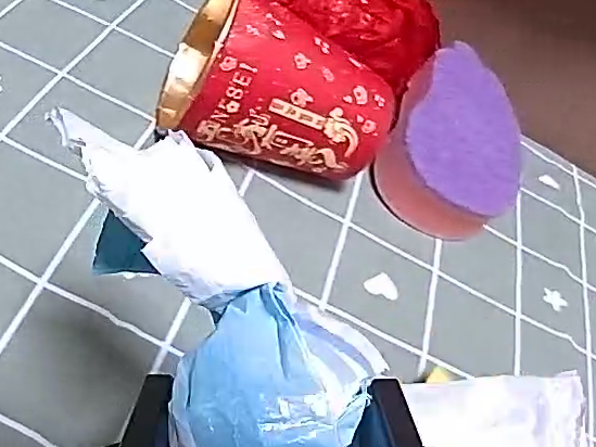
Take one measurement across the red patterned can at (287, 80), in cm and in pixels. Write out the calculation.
True size ~ 5.6 cm
Endpoints: (249, 156), (313, 29)
Size in the image = sqrt((313 - 249)**2 + (156 - 29)**2) = 142 px
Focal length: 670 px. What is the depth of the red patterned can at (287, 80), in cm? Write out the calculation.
Distance from the camera = focal length * true size / size in the image = 670 * 5.6 / 142 = 26.4 cm
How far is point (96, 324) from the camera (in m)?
0.209
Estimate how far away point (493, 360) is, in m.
0.271
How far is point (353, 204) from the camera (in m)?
0.298
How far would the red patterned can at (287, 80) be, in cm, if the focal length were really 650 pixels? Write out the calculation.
Distance from the camera = focal length * true size / size in the image = 650 * 5.6 / 142 = 25.6 cm
